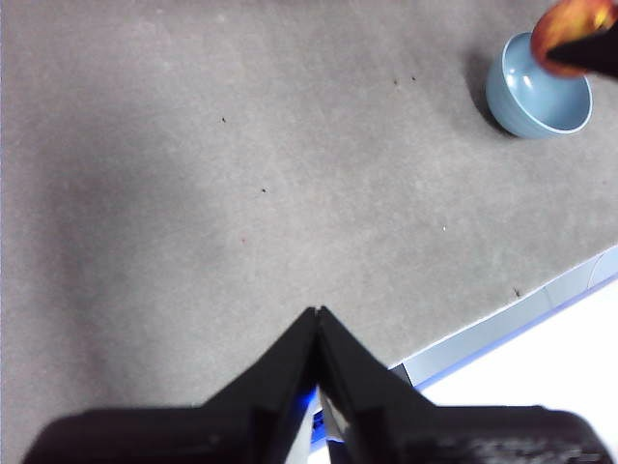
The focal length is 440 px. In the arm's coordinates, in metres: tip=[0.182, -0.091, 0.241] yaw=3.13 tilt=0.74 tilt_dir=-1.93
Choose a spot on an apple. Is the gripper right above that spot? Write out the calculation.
Apple: pixel (572, 19)
Going straight down, the gripper lands at: (227, 367)
Error right in the image ≈ 0.241 m
Error up in the image ≈ 0.262 m
Image right, in the arm's axes = (cos(yaw), sin(yaw)) = (cos(3.13), sin(3.13)) = (-1.000, 0.012)
Image up, in the arm's axes = (-sin(yaw), cos(yaw)) = (-0.012, -1.000)
Move = error right × image right + error up × image up = 0.241 × (-1.000, 0.012) + 0.262 × (-0.012, -1.000) = (-0.244, -0.259) m
New position = tip + move = (0.182, -0.091) + (-0.244, -0.259) = (-0.062, -0.350) m
Length of the move = √((-0.244)² + (-0.259)²) = 0.356 m
Lined up (within 0.02 m)? 0.356 ≥ 0.02, so no
